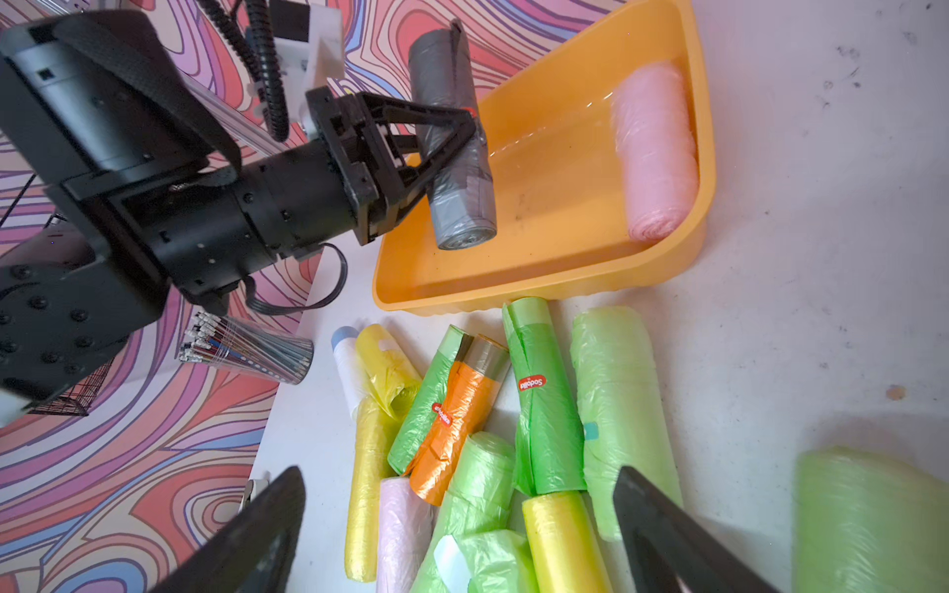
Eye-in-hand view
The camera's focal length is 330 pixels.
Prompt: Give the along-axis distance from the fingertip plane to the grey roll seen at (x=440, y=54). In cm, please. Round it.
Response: Roughly 23 cm

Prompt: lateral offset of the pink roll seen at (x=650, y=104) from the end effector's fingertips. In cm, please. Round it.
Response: Right: 16 cm

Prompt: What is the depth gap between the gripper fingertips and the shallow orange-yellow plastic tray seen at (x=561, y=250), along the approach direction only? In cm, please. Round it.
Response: Roughly 26 cm

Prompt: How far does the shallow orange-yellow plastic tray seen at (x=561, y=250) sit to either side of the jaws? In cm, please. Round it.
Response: Right: 10 cm

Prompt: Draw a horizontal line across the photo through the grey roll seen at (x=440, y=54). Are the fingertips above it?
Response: No

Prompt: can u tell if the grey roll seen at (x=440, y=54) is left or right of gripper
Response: Left

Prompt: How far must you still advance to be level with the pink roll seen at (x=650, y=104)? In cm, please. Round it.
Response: Roughly 25 cm

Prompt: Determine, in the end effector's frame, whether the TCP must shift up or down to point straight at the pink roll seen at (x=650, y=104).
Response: Up

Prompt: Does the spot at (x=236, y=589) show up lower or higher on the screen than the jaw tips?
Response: Lower

